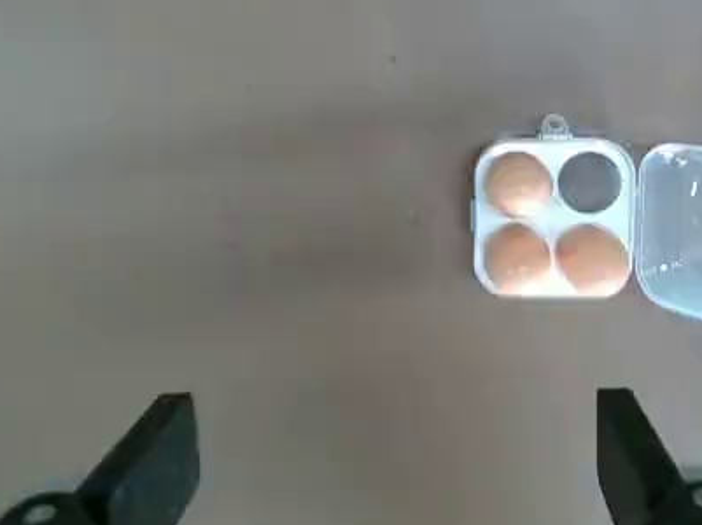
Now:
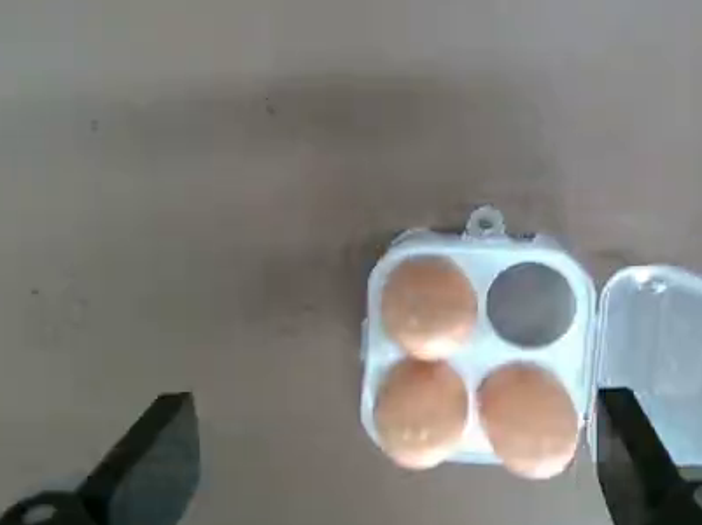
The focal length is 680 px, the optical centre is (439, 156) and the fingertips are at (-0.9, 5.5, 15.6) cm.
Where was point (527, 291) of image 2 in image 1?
[587, 172]
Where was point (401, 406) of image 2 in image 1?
[504, 254]
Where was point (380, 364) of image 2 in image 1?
[486, 229]
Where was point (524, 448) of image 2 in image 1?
[592, 277]
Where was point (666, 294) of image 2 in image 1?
[686, 166]
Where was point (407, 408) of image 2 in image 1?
[508, 254]
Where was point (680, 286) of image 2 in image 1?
[695, 158]
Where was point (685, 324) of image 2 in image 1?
[700, 183]
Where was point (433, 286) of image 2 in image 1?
[521, 170]
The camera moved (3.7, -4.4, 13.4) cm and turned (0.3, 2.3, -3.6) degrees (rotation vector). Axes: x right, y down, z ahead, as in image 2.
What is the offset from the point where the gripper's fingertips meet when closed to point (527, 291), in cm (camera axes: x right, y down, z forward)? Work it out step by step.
Match in image 1: (587, 172)
Lens distortion: small
Corrected for the turn = (587, 172) rotated by (-0.3, -2.3, 3.6) degrees = (557, 184)
Shift in y = 184 - 291 = -107 px
Pixels from centre = 184 - 156 = 28 px
Depth = (focal length × move down - pixels from centre × move ahead) / shift = (680 × (-4.4) - 28 × 13.4) / (-107) = (-2992 - 375.2) / (-107) = -3367.2 / (-107) = 31.5 cm
Right of the camera = (x - centre x) × depth / focal length = (527 - 439) × 31.5 / 680 = 4.1 cm
Down from the camera = (y - centre y) × depth / focal length = (291 - 156) × 31.5 / 680 = 6.3 cm
From the fingertips = (right, down, depth) - fingertips = (4.1, 6.3, 31.5) - (-0.9, 5.5, 15.6) = (5.0, 0.8, 15.9) cm
Would the fingertips close on that exact spot? no
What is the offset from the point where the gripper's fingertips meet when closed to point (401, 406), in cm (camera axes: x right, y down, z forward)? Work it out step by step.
Match in image 1: (504, 254)
Lens distortion: small
Corrected for the turn = (504, 254) rotated by (-0.3, -2.3, 3.6) degrees = (470, 260)
Shift in y = 260 - 406 = -146 px
Pixels from centre = 260 - 156 = 104 px
Depth = (focal length × move down - pixels from centre × move ahead) / shift = (680 × (-4.4) - 104 × 13.4) / (-146) = (-2992 - 1393.6) / (-146) = -4385.6 / (-146) = 30.0 cm
Right of the camera = (x - centre x) × depth / focal length = (401 - 439) × 30.0 / 680 = -1.7 cm
Down from the camera = (y - centre y) × depth / focal length = (406 - 156) × 30.0 / 680 = 11.0 cm
From the fingertips = (right, down, depth) - fingertips = (-1.7, 11.0, 30.0) - (-0.9, 5.5, 15.6) = (-0.8, 5.5, 14.4) cm
Would the fingertips close on that exact spot? no
